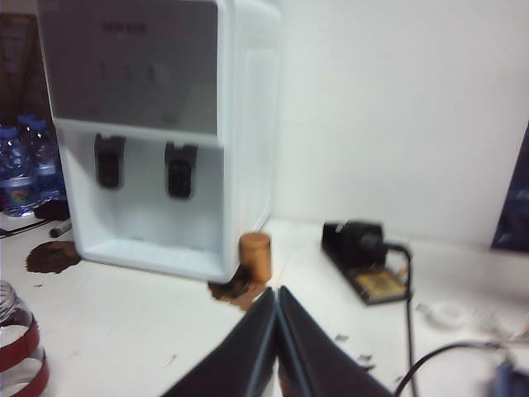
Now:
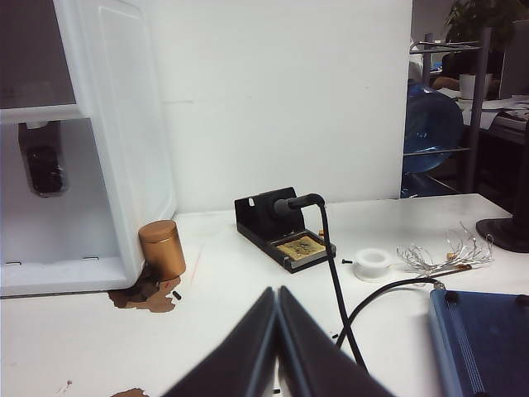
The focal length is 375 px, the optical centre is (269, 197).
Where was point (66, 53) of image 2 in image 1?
[217, 93]
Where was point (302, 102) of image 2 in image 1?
[408, 140]
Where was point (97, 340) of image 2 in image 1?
[196, 325]
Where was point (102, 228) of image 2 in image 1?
[212, 229]
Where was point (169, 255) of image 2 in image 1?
[260, 262]
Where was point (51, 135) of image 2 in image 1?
[190, 153]
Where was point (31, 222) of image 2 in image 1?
[159, 213]
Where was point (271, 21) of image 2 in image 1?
[393, 61]
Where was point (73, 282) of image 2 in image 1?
[182, 269]
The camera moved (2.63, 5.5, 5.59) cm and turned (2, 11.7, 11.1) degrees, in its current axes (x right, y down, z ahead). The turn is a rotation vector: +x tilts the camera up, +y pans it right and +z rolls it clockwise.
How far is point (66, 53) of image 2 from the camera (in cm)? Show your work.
Same point in image 1: (217, 93)
Lens distortion: small
Without the rotation = (217, 93) rotated by (-2, -11.7, -11.1) degrees = (118, 122)
Shift in y = 122 - 53 = 69 px
Pixels from centre = 122 - 197 = -75 px
Depth = (focal length × move down - pixels from centre × move ahead) / shift = (375 × 5.5 - (-75) × 5.59) / 69 = (2062.5 - (-419.25)) / 69 = 2481.75 / 69 = 36.0 cm
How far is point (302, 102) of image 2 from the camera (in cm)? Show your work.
Same point in image 1: (408, 140)
Lens distortion: small
Without the rotation = (408, 140) rotated by (-2, -11.7, -11.1) degrees = (315, 139)
Shift in y = 139 - 102 = 37 px
Pixels from centre = 139 - 197 = -58 px
Depth = (focal length × move down - pixels from centre × move ahead) / shift = (375 × 5.5 - (-58) × 5.59) / 37 = (2062.5 - (-324.22)) / 37 = 2386.72 / 37 = 64.5 cm
